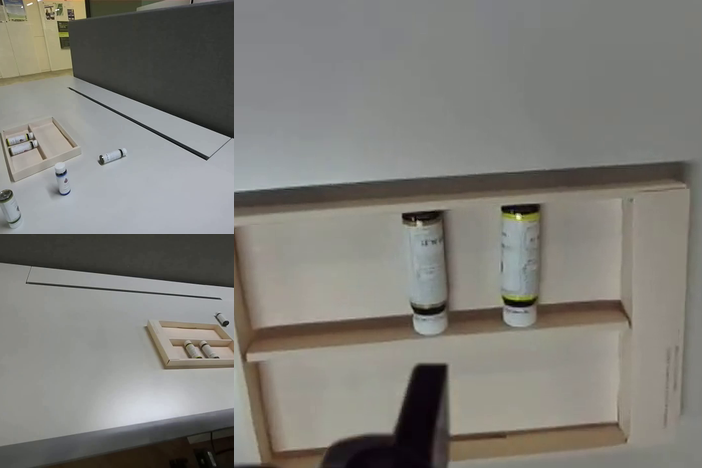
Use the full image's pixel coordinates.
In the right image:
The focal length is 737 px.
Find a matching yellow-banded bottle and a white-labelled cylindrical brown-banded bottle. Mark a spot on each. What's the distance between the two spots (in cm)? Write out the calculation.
Matching yellow-banded bottle: at (521, 258), depth ≈ 45.7 cm
White-labelled cylindrical brown-banded bottle: at (427, 267), depth ≈ 45.1 cm
Offset across the image ≈ 5.8 cm
Depth offset = 45.7 - 45.1 = 0.6 cm
Straight-line distance = √(offset across the image² + depth offset²) = √(5.8² + 0.6²) = 5.8 cm
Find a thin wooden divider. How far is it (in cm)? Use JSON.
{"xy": [318, 337], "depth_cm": 46.9}
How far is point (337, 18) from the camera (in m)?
0.416
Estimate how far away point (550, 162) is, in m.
0.463
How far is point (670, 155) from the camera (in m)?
0.473
